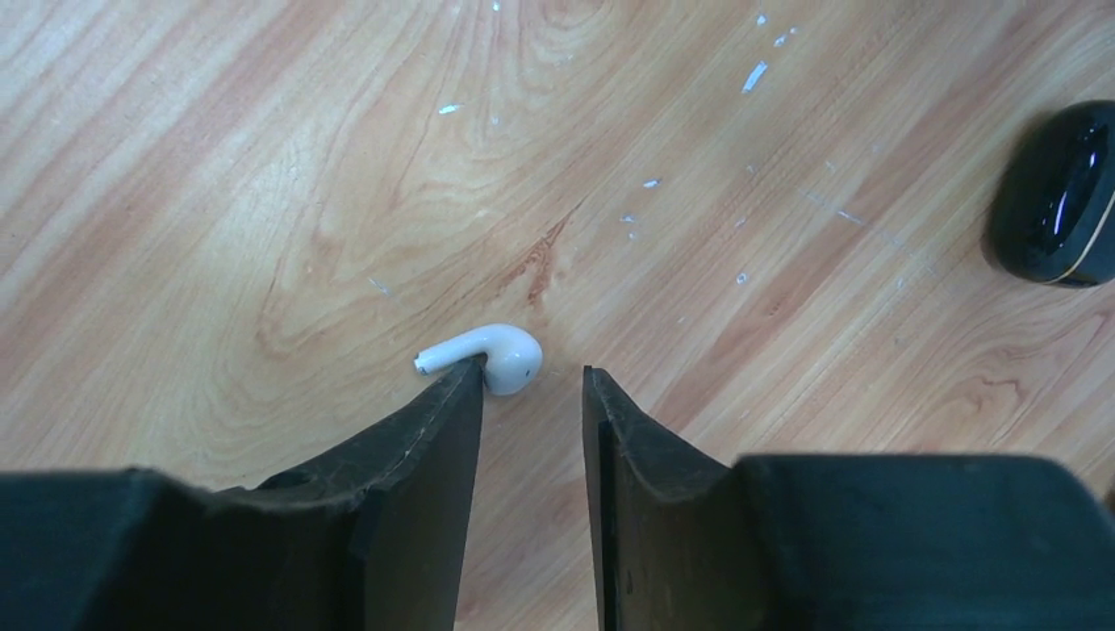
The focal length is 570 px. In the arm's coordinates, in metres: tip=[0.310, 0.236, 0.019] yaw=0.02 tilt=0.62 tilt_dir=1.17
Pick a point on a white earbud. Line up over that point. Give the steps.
White earbud: pixel (505, 342)
Spot straight below the gripper: (527, 377)
Error right in the picture ≈ -0.006 m
Error up in the picture ≈ 0.010 m
Picture right, in the arm's axes = (cos(yaw), sin(yaw)) = (cos(0.02), sin(0.02)) = (1.000, 0.020)
Picture up, in the arm's axes = (-sin(yaw), cos(yaw)) = (-0.020, 1.000)
Move = error right × picture right + error up × picture up = -0.006 × (1.000, 0.020) + 0.010 × (-0.020, 1.000) = (-0.006, 0.010) m
Goal = tip + move = (0.310, 0.236) + (-0.006, 0.010) = (0.304, 0.246) m
Length of the move = √((-0.006)² + 0.010²) = 0.012 m
Lined up already (within 0.02 m)? 0.012 < 0.02, so yes
